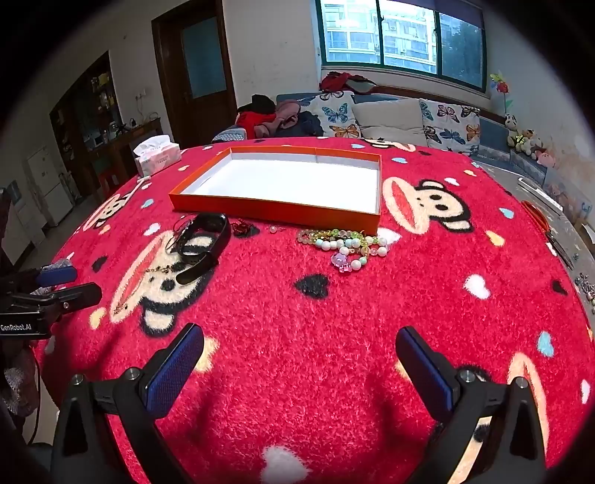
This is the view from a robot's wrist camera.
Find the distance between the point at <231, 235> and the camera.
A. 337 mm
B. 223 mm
B
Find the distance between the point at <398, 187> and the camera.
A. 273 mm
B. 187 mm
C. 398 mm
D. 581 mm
A
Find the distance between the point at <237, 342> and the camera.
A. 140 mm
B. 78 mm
A
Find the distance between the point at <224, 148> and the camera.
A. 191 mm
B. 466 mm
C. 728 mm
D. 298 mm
B
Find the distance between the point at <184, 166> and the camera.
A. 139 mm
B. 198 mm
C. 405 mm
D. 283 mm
C
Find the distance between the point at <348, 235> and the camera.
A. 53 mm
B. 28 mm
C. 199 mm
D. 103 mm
C
